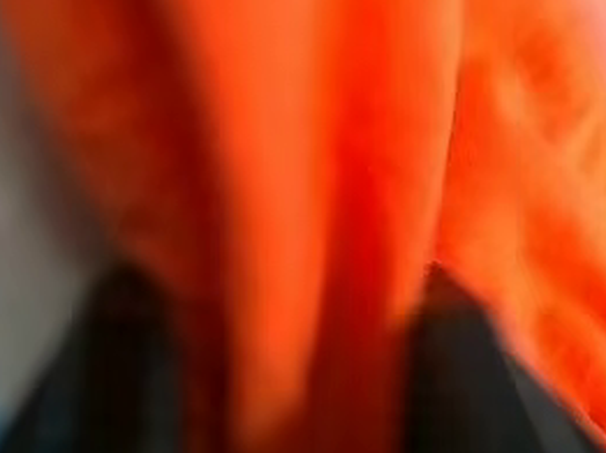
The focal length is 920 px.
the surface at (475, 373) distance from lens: 0.076 m
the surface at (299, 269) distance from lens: 0.081 m
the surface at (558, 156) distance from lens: 0.129 m
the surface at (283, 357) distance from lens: 0.080 m
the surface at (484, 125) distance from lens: 0.117 m
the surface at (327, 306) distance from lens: 0.082 m
